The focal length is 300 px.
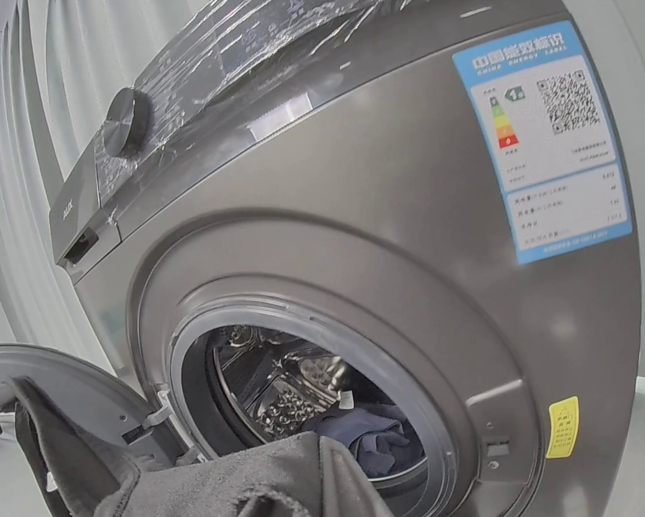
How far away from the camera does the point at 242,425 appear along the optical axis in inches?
15.83

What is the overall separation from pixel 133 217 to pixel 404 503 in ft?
1.351

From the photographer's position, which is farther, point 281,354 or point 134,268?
point 281,354

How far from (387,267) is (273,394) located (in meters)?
0.536

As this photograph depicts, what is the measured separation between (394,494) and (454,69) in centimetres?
41.9

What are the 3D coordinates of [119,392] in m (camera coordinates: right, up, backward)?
(-0.263, -0.171, -0.313)

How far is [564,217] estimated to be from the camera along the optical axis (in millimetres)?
127

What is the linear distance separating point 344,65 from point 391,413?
52.4cm

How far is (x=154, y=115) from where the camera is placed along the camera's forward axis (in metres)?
0.202

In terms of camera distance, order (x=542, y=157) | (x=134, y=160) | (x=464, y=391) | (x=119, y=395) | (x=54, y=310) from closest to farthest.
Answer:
(x=542, y=157), (x=464, y=391), (x=134, y=160), (x=119, y=395), (x=54, y=310)

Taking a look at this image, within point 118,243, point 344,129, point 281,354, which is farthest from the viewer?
point 281,354

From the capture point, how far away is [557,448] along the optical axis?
151 millimetres

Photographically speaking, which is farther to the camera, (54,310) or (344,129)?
(54,310)

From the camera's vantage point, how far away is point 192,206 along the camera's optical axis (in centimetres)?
21.6

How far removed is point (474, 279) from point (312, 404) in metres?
0.551

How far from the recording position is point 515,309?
0.488 ft

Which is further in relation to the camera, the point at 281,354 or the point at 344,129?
the point at 281,354

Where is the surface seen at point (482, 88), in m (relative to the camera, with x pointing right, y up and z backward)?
(0.079, 0.084, -0.126)

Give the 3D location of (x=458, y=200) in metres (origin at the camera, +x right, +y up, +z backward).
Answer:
(0.071, 0.031, -0.147)

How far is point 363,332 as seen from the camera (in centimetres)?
20.0

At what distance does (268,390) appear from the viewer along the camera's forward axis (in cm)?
59.8

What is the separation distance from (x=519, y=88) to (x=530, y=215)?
63 mm

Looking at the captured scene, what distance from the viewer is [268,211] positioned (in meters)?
0.195
